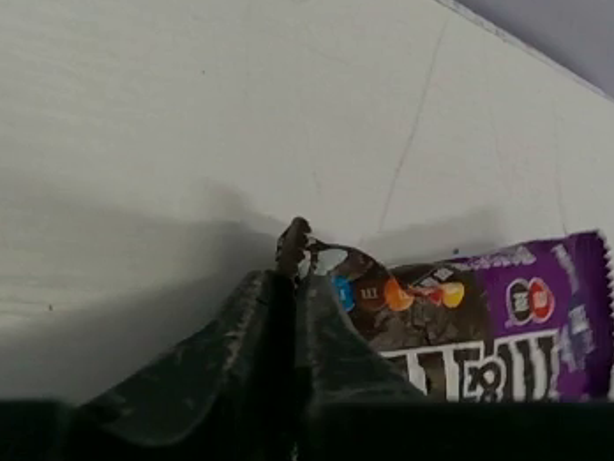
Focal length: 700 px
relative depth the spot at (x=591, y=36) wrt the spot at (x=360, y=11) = 8 cm.
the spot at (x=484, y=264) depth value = 18 cm.
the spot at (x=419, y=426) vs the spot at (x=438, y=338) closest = The spot at (x=419, y=426).
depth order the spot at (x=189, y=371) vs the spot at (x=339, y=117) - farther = The spot at (x=339, y=117).
